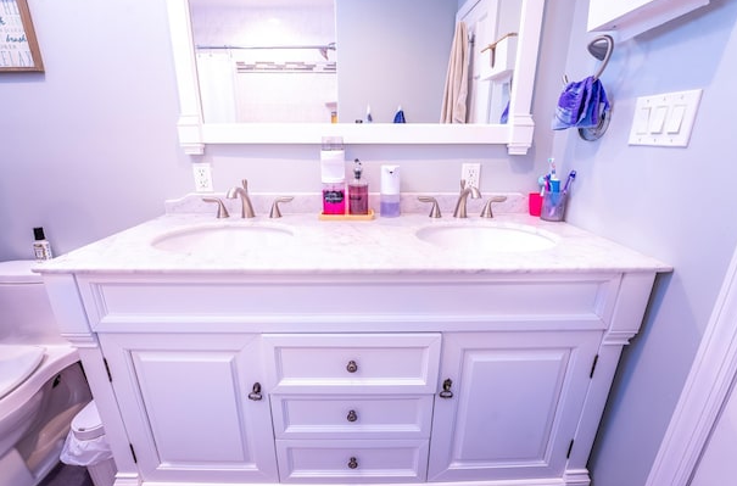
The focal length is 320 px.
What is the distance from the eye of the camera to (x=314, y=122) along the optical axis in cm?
115

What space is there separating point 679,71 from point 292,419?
1.26 m

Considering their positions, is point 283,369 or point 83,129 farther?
point 83,129

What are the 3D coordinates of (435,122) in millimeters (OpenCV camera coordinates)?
(241, -439, 1182)

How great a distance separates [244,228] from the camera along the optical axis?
3.73 ft

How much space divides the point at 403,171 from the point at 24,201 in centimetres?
141

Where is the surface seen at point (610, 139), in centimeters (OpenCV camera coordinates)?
(69, -29, 94)

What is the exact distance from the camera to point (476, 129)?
1.17 m

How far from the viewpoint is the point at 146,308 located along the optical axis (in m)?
0.77

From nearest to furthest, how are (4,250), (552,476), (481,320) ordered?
(481,320), (552,476), (4,250)

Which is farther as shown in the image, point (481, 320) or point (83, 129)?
point (83, 129)

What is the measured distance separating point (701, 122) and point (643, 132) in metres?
0.14

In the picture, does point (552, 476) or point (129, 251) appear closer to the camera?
point (129, 251)

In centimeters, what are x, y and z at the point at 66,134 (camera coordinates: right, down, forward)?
(-107, -38, 112)

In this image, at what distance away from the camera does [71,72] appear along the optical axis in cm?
106

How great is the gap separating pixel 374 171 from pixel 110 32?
987mm

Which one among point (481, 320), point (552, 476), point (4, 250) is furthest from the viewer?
point (4, 250)

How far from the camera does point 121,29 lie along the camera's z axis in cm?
104

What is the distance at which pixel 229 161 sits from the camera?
46.7 inches

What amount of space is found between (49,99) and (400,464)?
166 centimetres

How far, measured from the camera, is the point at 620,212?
0.91m

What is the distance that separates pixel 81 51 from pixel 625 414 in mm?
1996

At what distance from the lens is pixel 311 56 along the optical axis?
1096 mm
